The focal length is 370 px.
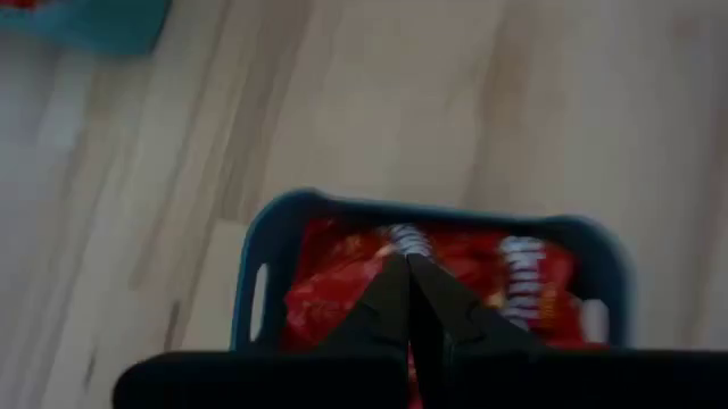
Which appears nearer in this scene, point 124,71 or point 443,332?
point 443,332

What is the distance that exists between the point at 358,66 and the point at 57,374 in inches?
9.94

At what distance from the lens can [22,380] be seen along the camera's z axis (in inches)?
8.37

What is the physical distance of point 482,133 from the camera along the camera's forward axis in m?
0.215

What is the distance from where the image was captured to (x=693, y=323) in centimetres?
20.4

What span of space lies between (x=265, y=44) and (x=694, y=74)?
255 millimetres

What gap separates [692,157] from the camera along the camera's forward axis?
211mm

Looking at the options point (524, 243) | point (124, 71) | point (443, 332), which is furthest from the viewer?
point (124, 71)

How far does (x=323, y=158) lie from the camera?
21.7 centimetres

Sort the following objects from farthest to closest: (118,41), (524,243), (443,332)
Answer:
1. (118,41)
2. (524,243)
3. (443,332)

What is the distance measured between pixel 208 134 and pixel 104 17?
73 mm

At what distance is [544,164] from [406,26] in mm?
115

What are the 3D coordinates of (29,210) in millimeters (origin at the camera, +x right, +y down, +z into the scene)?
(-203, 2, 220)

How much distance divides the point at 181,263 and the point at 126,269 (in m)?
0.033

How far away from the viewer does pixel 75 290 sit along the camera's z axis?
21.5cm

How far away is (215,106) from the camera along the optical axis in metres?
0.221

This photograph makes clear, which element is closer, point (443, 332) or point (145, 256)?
point (443, 332)

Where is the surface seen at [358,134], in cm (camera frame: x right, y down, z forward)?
(-0.5, -4.3, 21.7)

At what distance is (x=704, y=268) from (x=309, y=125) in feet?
0.787

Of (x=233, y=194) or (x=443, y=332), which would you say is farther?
(x=233, y=194)

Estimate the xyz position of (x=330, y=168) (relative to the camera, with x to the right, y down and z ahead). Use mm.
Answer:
(-21, -23, 216)

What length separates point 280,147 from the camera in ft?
0.715

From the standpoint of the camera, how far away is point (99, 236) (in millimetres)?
217
